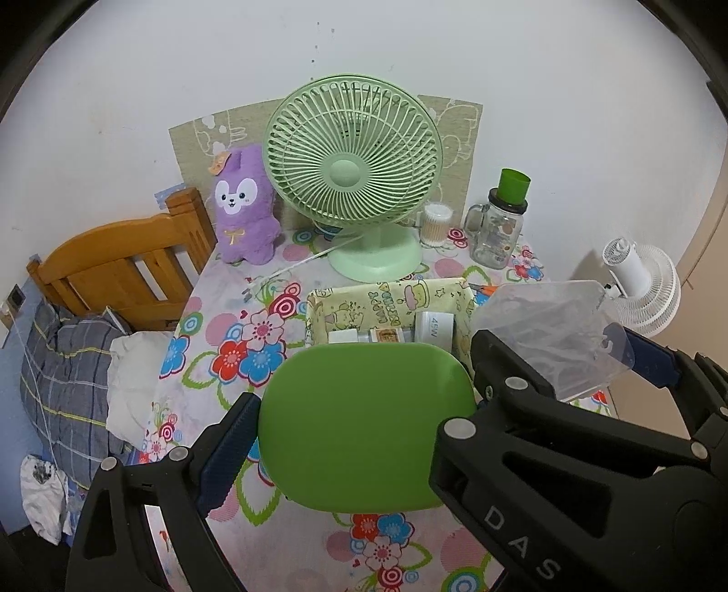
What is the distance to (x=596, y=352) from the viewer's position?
4.19 inches

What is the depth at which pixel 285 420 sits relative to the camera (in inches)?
4.01

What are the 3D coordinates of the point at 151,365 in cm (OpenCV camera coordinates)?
(-41.9, 9.2, 41.9)

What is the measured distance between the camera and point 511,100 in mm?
350

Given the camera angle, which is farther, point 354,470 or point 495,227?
point 495,227

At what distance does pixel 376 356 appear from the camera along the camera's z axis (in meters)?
0.115

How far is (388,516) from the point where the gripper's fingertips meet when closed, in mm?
216

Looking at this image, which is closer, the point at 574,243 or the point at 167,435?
the point at 167,435

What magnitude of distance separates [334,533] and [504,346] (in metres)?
0.276

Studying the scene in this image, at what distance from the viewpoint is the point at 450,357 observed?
4.56 inches

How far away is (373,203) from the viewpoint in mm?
312

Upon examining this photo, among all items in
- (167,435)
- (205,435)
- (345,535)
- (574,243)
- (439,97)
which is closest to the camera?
(205,435)

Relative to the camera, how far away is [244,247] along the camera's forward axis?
46.6 cm

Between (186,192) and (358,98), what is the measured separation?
1.380 feet

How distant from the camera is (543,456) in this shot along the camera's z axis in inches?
1.94

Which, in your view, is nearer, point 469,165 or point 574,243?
point 469,165

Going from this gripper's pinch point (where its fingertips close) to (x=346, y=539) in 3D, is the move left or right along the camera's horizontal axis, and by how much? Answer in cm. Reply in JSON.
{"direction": "left", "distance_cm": 2.2}

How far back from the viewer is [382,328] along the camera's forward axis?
37.4cm

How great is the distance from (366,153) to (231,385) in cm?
33.6

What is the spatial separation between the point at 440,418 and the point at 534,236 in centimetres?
68.6

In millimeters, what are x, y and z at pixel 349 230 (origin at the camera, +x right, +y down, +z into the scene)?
(-34, -168, 514)

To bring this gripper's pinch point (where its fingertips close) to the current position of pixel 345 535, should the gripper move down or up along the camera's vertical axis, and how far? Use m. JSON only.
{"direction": "down", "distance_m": 0.199}

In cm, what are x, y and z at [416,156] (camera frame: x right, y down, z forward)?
(5.3, -17.6, 26.4)

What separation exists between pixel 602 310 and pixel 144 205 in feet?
2.566

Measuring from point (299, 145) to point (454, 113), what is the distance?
32.4cm

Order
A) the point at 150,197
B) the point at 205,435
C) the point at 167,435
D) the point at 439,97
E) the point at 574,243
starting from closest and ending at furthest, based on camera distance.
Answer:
the point at 205,435
the point at 167,435
the point at 439,97
the point at 150,197
the point at 574,243

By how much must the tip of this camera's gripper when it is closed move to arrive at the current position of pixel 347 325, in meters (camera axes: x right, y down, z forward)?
(-0.026, -0.025, 0.234)
